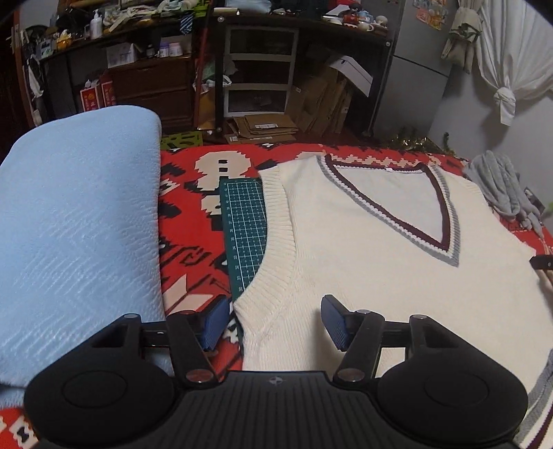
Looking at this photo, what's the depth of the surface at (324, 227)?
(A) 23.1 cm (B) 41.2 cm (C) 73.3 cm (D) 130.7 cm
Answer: (A) 23.1 cm
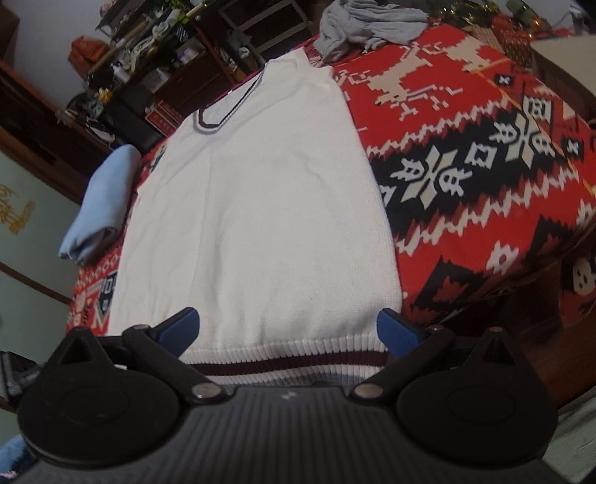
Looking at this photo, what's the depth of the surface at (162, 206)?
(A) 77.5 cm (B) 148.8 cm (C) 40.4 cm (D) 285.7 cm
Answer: (C) 40.4 cm
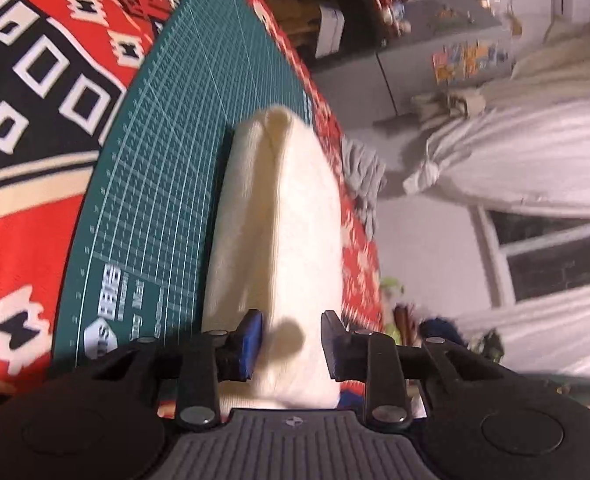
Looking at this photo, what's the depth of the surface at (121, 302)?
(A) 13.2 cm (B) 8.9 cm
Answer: (A) 13.2 cm
